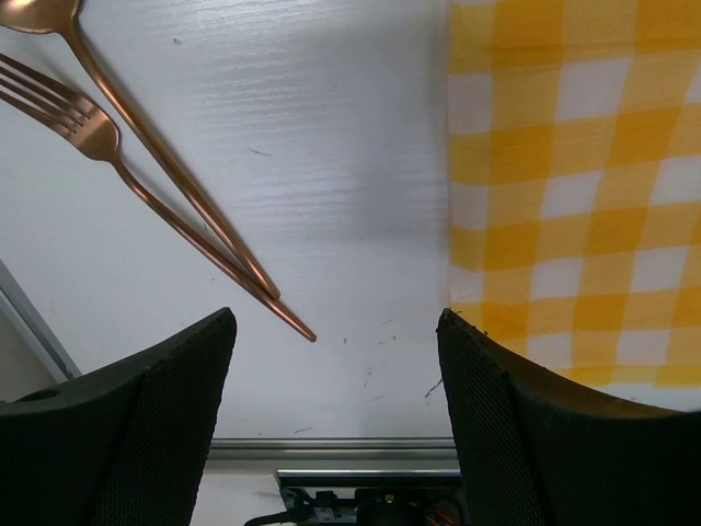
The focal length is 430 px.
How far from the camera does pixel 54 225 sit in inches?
9.47

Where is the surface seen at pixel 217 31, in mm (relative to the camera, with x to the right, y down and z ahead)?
(-55, -98, 177)

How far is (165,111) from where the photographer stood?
7.81 inches

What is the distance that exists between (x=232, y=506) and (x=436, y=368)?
0.27 meters

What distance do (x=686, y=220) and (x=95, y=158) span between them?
29.2 cm

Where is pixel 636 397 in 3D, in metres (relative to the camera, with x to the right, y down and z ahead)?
(0.200, 0.091, 0.297)

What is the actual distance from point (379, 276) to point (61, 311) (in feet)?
0.69

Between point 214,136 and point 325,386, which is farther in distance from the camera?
point 325,386

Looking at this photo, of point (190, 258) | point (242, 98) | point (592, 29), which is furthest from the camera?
point (190, 258)

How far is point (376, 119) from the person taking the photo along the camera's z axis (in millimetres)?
195

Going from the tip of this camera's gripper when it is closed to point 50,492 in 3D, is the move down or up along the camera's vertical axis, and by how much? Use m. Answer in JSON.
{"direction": "down", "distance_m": 0.016}

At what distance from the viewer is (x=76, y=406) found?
6.7 cm

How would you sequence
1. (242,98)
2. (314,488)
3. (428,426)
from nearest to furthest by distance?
(242,98) → (428,426) → (314,488)

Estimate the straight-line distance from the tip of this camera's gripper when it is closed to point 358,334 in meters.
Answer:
0.13

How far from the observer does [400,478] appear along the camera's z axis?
373 millimetres

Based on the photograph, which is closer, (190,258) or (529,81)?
(529,81)

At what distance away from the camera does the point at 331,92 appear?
0.19 meters

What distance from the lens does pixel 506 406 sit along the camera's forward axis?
0.08 m

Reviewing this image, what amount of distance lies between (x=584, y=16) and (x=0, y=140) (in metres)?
0.27

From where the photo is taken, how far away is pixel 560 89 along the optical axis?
0.17 meters

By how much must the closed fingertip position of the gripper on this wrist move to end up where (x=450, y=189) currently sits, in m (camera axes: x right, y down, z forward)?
(0.053, -0.053, 0.054)

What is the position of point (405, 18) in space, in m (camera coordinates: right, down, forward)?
(0.022, -0.099, 0.170)

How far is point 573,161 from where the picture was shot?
0.623 feet

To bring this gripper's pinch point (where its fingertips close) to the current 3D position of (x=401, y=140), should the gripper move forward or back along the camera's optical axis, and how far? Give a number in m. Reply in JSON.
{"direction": "forward", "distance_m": 0.051}

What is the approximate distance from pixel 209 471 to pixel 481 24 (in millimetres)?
394

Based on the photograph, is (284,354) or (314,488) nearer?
(284,354)

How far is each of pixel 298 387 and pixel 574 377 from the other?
18.4 centimetres
